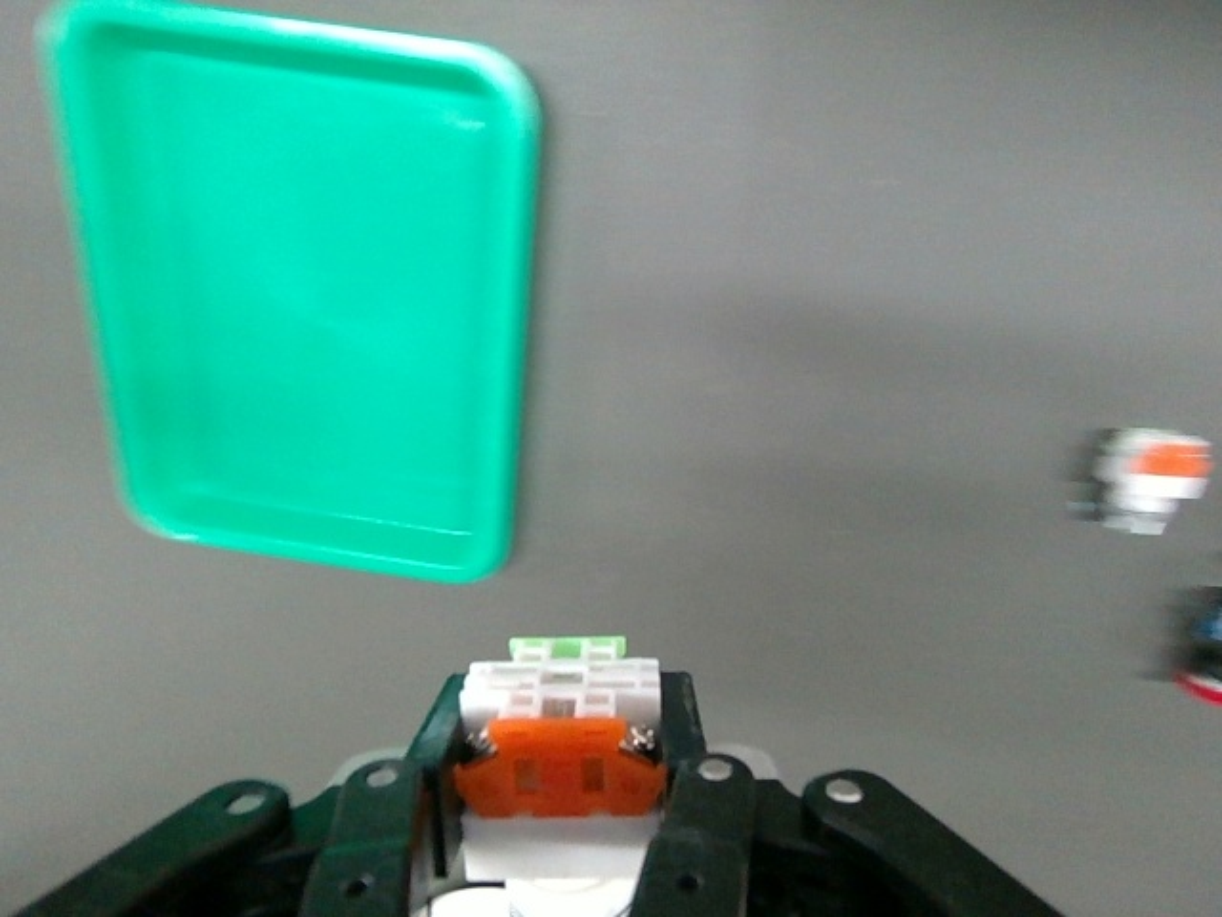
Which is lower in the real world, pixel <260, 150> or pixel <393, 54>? pixel <260, 150>
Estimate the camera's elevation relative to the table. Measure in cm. 45.2 cm
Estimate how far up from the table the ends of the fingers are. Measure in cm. 32.9 cm
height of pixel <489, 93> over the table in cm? 2.0 cm
